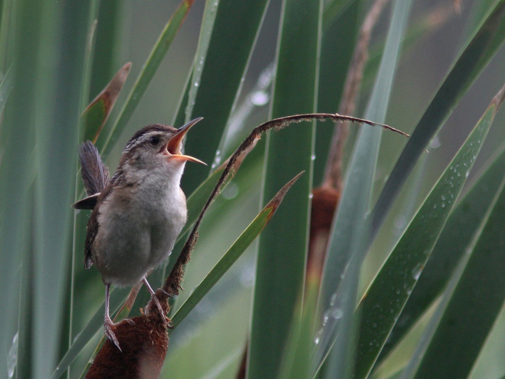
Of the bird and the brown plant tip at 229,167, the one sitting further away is the bird.
